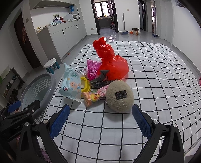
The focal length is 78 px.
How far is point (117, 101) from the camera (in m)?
0.153
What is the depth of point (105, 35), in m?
2.444
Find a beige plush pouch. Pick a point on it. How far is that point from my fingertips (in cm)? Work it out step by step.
Where the fingertips would meet: pixel (101, 106), depth: about 12.9 cm
Beige plush pouch: pixel (119, 96), depth: about 15.5 cm
Forward = object depth - fingertip depth = 15.5 - 12.9 = 2.6 cm
Right of the fingertips: about 3.7 cm
Down from the fingertips: about -1.4 cm
Straight-line distance = sqrt(forward^2 + right^2 + down^2) = sqrt(2.6^2 + 3.7^2 + (-1.4)^2) = 4.7 cm
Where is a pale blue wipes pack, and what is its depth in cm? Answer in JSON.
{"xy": [71, 86], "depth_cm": 18.2}
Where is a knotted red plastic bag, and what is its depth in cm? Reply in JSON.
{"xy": [113, 63], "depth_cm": 21.4}
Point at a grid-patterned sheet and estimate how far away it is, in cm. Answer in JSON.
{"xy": [151, 75], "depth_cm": 23.7}
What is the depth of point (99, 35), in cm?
261.5
